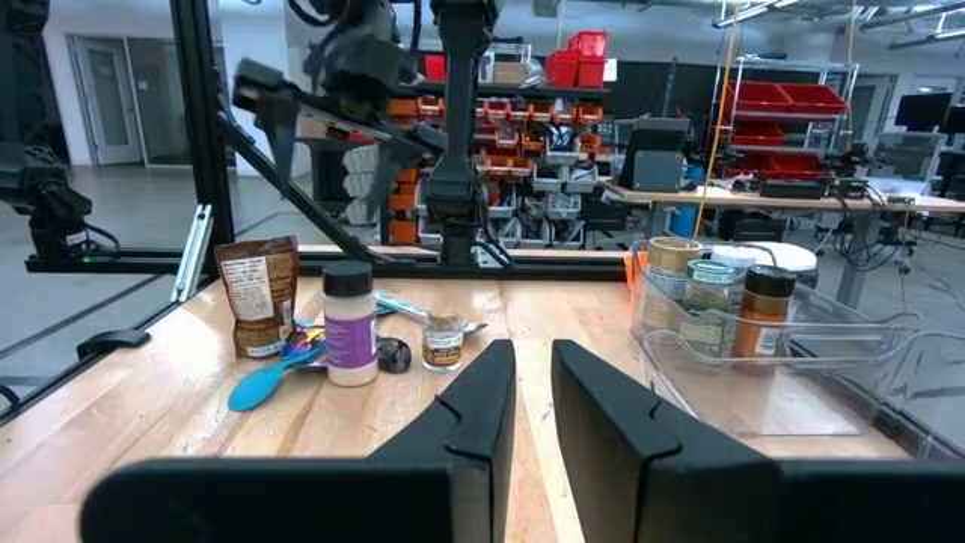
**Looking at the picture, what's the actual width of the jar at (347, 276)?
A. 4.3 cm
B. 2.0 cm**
A

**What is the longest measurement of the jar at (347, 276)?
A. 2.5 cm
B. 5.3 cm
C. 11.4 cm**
C

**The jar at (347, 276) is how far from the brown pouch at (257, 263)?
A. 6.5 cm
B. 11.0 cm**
B

